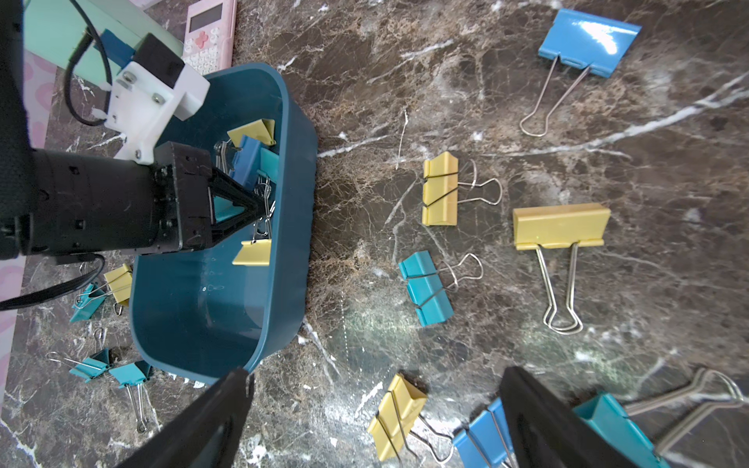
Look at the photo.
(1) Is the blue clip located at x=482, y=444 within a radius of 0.08 metres around the gripper fingertips? Return a boolean.
Solution: False
(2) How far is the yellow binder clip located at x=563, y=226 from the fingertips, broken down into sideways, up-down and forward-back?
Solution: Right: 0.125 metres, up: 0.015 metres, forward: 0.095 metres
